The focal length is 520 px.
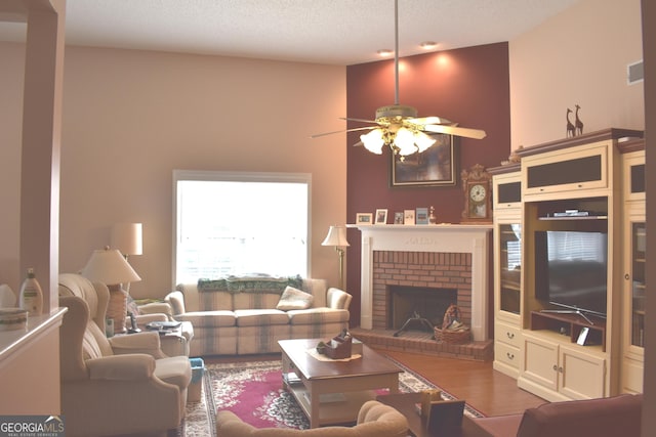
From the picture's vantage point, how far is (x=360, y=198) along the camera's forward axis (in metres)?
6.95

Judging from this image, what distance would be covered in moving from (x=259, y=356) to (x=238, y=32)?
3.65 m

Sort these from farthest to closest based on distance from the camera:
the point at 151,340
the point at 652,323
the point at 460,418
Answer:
the point at 151,340 > the point at 460,418 > the point at 652,323

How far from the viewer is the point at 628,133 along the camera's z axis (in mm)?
3809

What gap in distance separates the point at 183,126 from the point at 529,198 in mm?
4202

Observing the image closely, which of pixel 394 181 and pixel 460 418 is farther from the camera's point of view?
pixel 394 181

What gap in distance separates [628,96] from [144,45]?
523 centimetres

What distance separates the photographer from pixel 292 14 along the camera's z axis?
5.32m

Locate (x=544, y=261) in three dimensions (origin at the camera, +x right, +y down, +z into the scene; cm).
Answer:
(203, 40, 486)

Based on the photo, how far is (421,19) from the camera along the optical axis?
542cm

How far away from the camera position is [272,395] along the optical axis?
449cm

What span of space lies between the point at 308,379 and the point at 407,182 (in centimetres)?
359

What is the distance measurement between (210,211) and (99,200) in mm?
1322

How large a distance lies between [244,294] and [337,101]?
111 inches

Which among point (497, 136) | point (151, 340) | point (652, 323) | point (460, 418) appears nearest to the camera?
point (652, 323)

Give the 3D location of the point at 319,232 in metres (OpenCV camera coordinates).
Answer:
(-0.12, 0.19, 6.95)

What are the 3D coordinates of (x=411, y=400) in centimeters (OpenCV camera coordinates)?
(50, 109, 311)

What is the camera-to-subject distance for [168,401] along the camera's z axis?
3432 mm

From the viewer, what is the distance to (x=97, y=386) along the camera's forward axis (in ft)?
11.0

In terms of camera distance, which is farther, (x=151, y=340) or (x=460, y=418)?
(x=151, y=340)

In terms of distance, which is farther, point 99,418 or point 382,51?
point 382,51

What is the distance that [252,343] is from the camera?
5801 millimetres

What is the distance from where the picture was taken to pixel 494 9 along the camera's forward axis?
516 centimetres
